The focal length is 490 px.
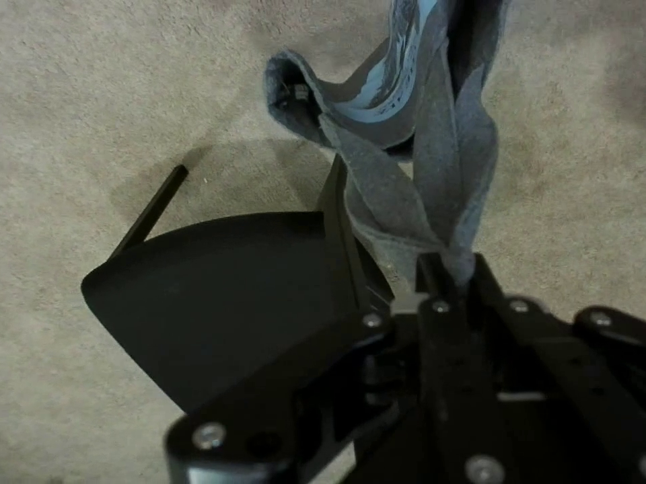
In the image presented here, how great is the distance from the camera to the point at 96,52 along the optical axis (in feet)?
3.423

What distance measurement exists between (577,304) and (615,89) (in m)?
0.584

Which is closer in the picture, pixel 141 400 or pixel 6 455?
pixel 141 400

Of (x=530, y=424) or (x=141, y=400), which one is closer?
(x=530, y=424)

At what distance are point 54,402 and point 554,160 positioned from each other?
65.66 inches

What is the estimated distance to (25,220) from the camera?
50.81 inches

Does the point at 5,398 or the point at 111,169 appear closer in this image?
the point at 111,169

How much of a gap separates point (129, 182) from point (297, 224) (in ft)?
2.147

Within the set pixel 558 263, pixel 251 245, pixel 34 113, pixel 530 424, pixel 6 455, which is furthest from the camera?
pixel 6 455

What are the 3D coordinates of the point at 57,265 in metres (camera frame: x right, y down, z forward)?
(-0.691, 0.061, 1.361)

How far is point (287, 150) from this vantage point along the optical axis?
112.0 cm

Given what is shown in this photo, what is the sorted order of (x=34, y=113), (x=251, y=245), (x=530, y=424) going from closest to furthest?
1. (x=530, y=424)
2. (x=251, y=245)
3. (x=34, y=113)

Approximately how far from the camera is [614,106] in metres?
1.000

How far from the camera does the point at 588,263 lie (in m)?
1.216

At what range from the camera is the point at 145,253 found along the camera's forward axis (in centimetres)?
74.7

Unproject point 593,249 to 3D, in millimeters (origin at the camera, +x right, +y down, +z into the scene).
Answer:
(682, 18, 1190)

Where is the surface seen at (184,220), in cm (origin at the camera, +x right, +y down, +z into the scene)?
(-33.9, -5.4, 124.9)

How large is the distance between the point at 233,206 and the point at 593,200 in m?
0.859

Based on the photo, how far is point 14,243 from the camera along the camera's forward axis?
1334 mm

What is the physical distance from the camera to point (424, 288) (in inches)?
5.78

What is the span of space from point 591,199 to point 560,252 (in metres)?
0.156

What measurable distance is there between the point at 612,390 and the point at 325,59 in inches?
39.38

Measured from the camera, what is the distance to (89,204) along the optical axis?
4.090ft
